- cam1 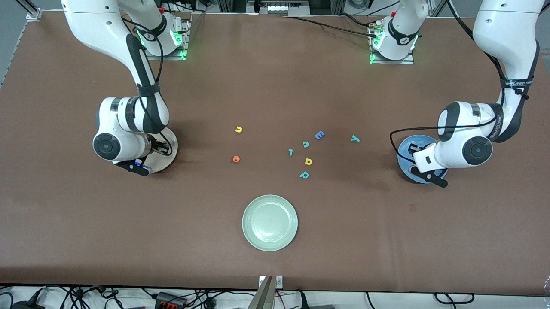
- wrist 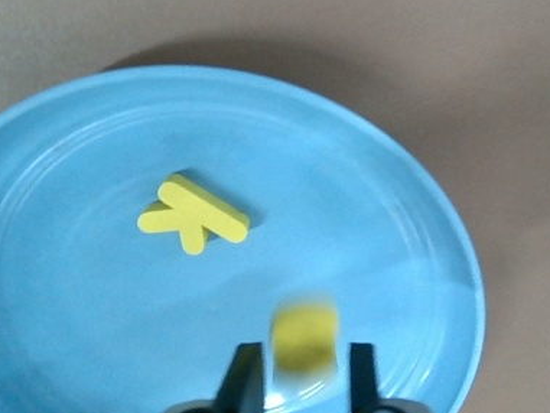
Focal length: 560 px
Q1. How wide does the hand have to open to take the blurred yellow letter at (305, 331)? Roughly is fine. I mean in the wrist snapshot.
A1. 2 cm

